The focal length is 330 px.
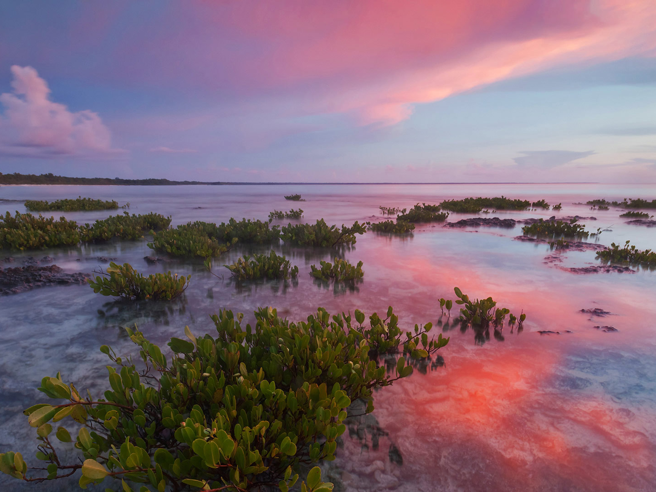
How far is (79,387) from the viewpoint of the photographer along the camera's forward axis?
298 cm

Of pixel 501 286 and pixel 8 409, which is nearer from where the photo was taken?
pixel 8 409

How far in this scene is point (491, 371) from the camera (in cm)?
367

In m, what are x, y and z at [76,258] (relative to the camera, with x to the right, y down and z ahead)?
(-6.43, 0.34, 7.85)

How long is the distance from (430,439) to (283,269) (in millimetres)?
4540

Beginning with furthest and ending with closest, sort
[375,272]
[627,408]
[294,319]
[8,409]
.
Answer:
[375,272]
[294,319]
[627,408]
[8,409]

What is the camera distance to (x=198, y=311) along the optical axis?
4.96 m

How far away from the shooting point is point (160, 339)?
404cm

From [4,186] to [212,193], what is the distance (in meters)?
43.2

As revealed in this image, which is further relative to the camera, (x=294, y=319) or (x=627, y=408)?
(x=294, y=319)

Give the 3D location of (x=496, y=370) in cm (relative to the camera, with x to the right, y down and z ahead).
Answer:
(178, 134, 369)

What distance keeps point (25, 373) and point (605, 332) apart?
6.90 meters

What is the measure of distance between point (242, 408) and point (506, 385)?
2666 millimetres

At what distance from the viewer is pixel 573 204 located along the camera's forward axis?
1217 inches

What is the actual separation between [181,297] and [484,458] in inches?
188

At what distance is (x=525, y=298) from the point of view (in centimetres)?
588

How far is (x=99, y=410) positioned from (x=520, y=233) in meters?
14.5

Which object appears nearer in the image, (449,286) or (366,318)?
(366,318)

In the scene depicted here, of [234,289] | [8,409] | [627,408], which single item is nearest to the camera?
[8,409]

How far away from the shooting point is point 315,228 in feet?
34.0

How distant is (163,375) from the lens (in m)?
2.46

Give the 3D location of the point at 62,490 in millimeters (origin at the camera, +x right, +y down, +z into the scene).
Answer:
(-1756, 1616, 2020)

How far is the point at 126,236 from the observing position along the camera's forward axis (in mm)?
10558
